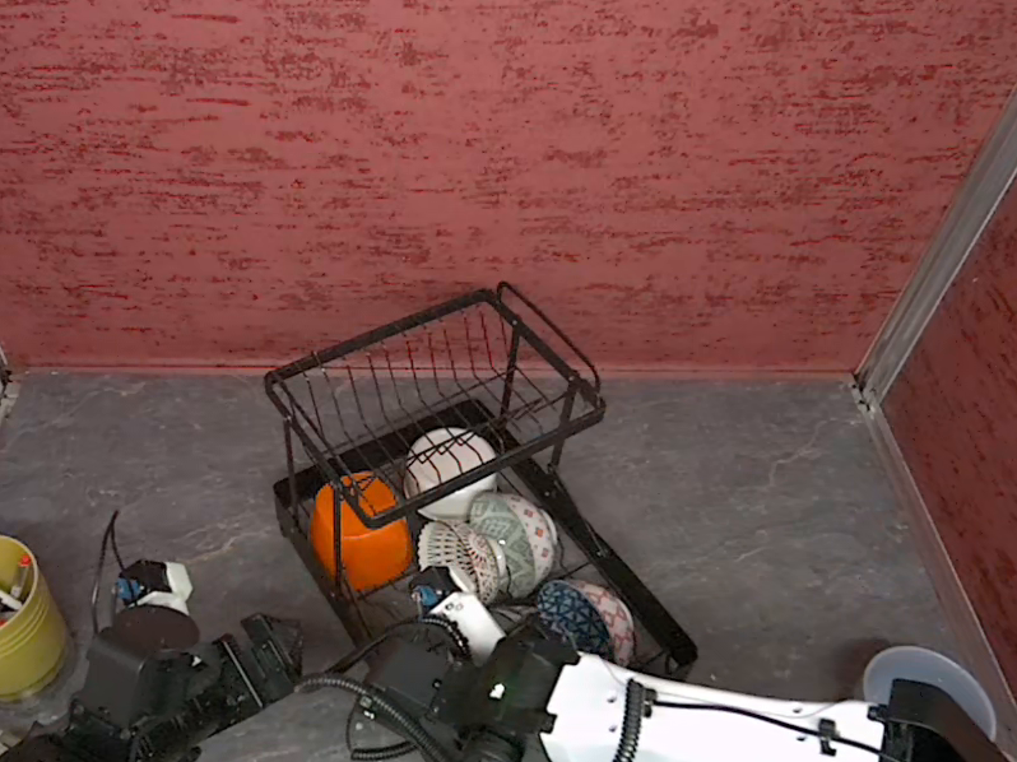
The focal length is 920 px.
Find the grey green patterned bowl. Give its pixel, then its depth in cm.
(525, 538), 93.5 cm
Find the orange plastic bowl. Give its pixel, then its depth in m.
(360, 535), 0.951 m
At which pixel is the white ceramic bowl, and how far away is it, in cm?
(451, 467), 81.3 cm
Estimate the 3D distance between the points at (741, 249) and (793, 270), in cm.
8.7
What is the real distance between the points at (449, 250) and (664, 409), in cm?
35.5
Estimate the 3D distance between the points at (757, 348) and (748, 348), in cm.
1.3
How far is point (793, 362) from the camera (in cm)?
127.3
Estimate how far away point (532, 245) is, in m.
1.105
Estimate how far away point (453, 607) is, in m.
0.734
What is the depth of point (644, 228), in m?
1.091
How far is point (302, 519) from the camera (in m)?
1.008
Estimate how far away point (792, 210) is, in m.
1.072
